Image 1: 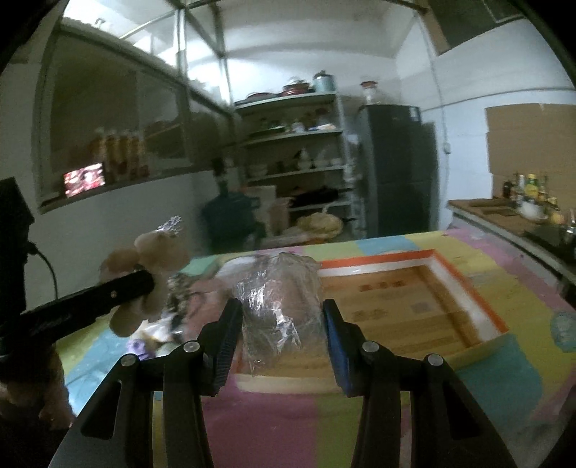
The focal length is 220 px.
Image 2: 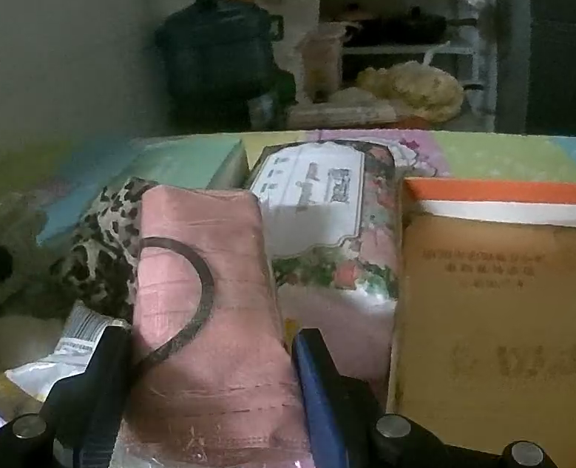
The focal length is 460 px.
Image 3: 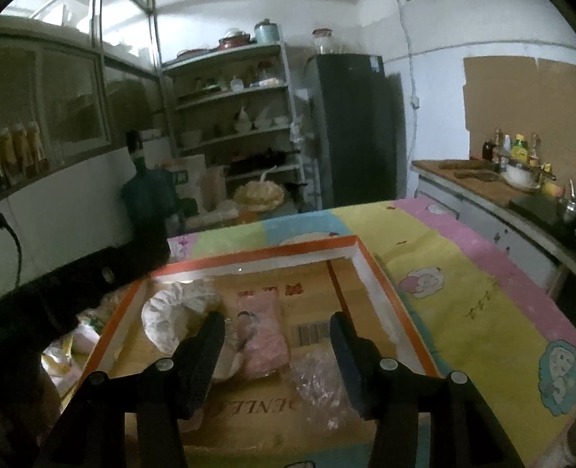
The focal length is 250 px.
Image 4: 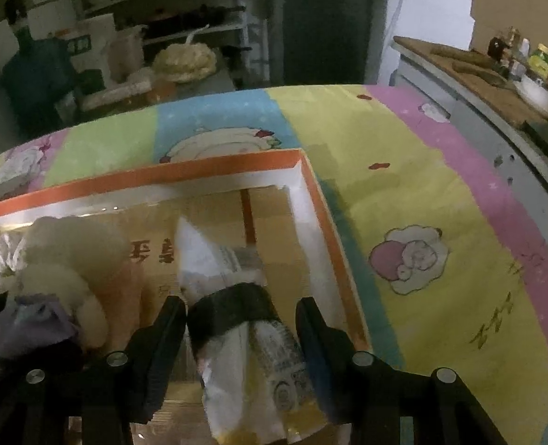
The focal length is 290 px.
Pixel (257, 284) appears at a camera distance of 0.11 meters.
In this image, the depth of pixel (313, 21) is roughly 1.43 meters.
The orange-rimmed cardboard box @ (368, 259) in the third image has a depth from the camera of 0.26 meters.
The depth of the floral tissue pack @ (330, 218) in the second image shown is 0.20 meters.
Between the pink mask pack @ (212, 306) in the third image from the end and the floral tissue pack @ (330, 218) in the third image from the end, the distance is 0.09 meters.
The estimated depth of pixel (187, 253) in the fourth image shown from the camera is 0.11 meters.
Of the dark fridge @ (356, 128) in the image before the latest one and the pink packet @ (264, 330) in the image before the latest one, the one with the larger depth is the dark fridge.
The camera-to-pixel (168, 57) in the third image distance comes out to 1.66 meters.
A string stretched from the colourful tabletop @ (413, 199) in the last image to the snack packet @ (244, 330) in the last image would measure 0.17 meters.
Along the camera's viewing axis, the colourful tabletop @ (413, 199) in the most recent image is 0.20 meters out.
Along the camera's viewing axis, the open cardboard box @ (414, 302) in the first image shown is 0.27 meters out.
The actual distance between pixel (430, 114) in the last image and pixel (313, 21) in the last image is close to 1.56 meters.
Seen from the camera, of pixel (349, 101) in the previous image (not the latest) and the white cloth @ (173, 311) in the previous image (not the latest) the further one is pixel (349, 101) in the previous image (not the latest).
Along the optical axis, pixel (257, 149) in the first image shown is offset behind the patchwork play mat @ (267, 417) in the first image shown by 1.92 meters.
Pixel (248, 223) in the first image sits 1.13 meters from the camera.
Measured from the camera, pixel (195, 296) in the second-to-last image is 0.23 meters away.
